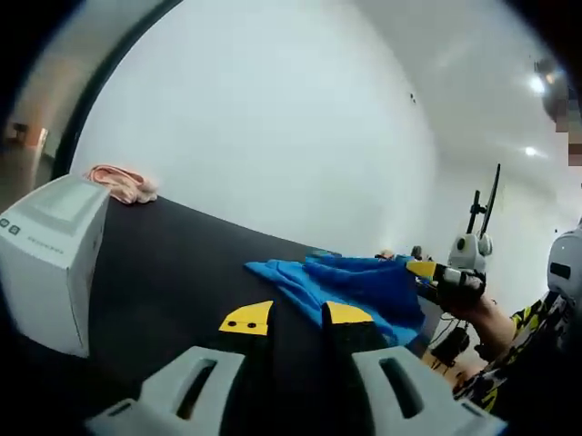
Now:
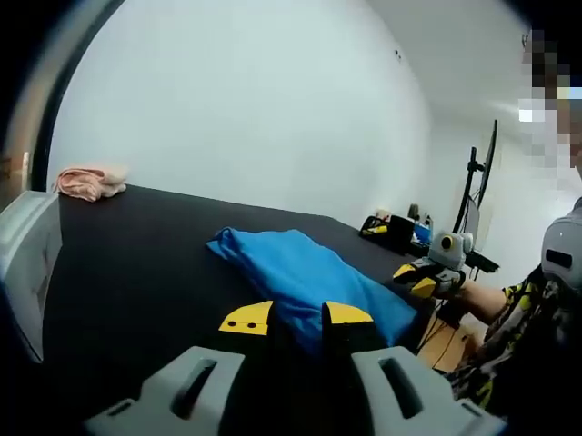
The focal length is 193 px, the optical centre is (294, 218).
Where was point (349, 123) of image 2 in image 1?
[364, 165]
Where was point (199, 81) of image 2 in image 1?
[236, 108]
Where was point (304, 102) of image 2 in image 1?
[326, 142]
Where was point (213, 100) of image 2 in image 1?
[246, 129]
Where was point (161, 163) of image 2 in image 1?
[189, 180]
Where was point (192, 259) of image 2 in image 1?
[231, 274]
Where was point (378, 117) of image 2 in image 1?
[390, 161]
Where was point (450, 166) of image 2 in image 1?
[454, 209]
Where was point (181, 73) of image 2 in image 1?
[220, 96]
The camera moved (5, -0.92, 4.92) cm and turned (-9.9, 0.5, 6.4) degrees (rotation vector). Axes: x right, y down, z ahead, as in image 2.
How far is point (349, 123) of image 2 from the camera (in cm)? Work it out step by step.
Same point in image 1: (364, 165)
Lens distortion: too large to triangulate
Depth by eye: about 91.4 cm
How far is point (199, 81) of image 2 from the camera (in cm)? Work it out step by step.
Same point in image 1: (236, 108)
Lens distortion: too large to triangulate
Depth by eye: about 44.1 cm
